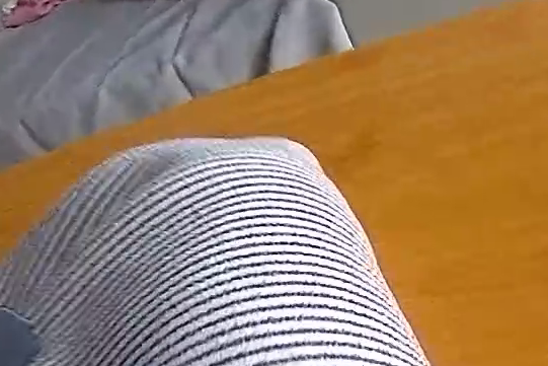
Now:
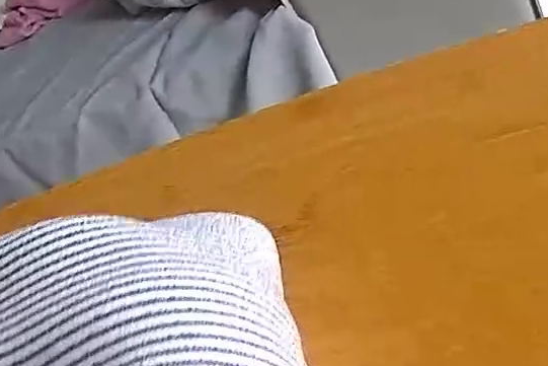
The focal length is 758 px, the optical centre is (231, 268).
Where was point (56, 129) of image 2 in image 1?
[75, 101]
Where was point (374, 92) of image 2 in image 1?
[422, 45]
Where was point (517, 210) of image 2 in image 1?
out of view
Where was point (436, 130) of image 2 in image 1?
[486, 75]
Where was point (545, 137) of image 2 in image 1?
out of view
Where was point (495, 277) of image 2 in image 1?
out of view
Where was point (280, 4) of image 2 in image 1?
out of view
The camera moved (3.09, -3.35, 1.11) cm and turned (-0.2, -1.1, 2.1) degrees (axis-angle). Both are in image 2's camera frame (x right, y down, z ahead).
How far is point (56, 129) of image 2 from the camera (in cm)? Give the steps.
Match in image 1: (75, 101)
Lens distortion: too large to triangulate
Depth: about 92.1 cm
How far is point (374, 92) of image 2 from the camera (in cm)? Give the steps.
Match in image 1: (422, 45)
Lens distortion: too large to triangulate
Depth: about 34.6 cm
